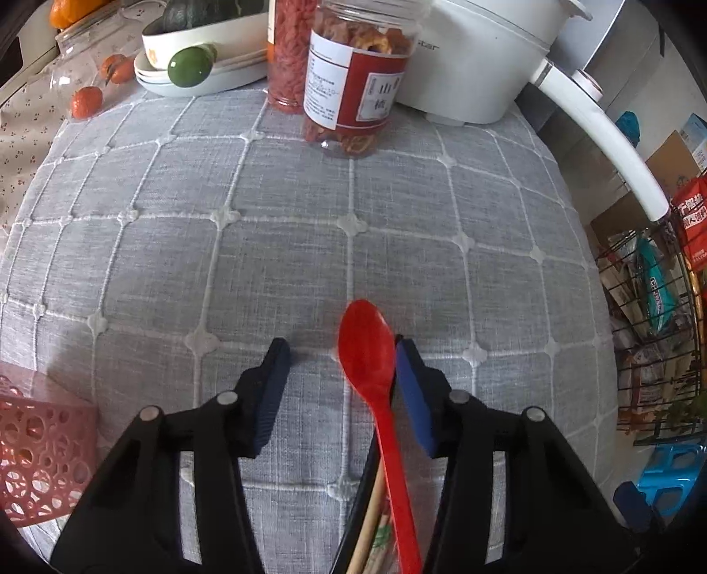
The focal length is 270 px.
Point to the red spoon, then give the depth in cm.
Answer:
(366, 348), 12.1 cm

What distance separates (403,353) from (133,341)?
0.439ft

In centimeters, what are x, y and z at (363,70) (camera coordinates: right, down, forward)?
(1.1, -10.3, 10.6)

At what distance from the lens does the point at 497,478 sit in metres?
0.108

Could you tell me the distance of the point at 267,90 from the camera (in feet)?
0.575

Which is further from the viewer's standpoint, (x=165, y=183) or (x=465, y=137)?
(x=465, y=137)

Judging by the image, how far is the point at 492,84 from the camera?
152 mm

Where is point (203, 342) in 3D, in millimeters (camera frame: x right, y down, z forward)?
(-66, 31, 116)

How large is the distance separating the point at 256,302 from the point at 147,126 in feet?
0.616

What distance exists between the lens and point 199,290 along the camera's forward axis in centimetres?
12.5

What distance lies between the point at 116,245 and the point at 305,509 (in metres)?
0.180

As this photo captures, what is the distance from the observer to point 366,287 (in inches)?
5.48

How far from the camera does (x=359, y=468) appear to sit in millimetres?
106

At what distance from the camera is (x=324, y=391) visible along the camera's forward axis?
118 mm

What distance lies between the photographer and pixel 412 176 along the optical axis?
6.77 inches

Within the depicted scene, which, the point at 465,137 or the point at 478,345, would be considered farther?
the point at 465,137

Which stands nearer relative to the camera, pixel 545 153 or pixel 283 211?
pixel 283 211

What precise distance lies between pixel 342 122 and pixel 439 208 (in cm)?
8.2
